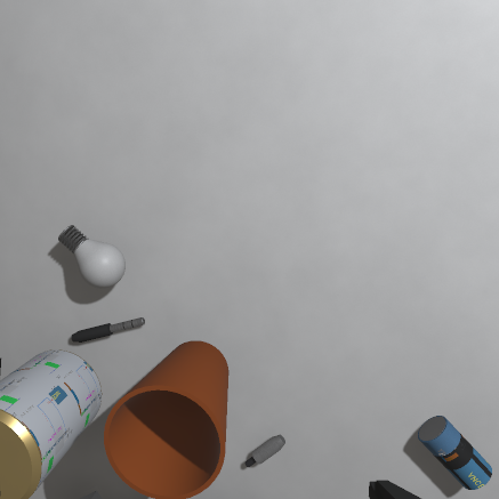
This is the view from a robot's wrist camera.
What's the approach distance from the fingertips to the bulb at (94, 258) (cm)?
22.9 centimeters.

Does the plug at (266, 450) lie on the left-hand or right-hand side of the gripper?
Right.

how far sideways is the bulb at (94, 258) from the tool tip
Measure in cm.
Left: 8.4 centimeters.

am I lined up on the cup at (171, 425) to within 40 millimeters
No.

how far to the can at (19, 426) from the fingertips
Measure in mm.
209 millimeters.

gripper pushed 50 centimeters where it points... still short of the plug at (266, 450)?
No.

